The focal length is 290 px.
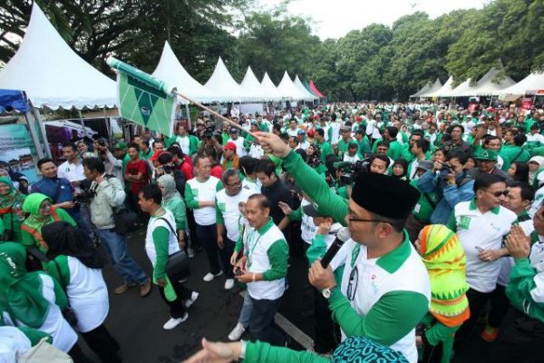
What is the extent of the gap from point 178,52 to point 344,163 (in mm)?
21402

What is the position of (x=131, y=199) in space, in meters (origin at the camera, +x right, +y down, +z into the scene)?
(-3.49, 0.44, 7.22)

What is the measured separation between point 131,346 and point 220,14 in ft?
78.1

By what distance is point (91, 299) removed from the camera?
2869 mm

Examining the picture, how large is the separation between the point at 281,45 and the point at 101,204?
38739 millimetres

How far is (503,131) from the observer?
8.45 metres

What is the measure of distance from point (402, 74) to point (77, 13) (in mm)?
42423

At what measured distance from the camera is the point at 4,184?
413 cm

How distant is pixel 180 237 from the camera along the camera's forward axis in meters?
4.29

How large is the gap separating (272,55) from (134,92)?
122 feet

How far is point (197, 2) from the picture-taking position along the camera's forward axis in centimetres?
1941

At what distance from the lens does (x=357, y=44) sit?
5666cm

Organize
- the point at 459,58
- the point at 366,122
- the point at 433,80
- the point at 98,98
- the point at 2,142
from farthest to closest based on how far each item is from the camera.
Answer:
1. the point at 433,80
2. the point at 459,58
3. the point at 366,122
4. the point at 98,98
5. the point at 2,142

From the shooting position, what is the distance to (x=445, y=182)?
3.80m

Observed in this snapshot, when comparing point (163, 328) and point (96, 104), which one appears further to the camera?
point (96, 104)

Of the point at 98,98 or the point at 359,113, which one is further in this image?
the point at 359,113

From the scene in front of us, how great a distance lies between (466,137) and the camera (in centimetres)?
912

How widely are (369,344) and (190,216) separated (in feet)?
17.1

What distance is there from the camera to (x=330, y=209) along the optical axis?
2068 mm

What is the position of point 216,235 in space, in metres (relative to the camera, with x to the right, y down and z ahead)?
(-0.88, 0.86, 4.62)

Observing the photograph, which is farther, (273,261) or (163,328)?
(163,328)

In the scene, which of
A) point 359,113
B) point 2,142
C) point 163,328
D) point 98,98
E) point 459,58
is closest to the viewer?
point 163,328

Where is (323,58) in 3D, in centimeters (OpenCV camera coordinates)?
(1028, -2466, 5850)
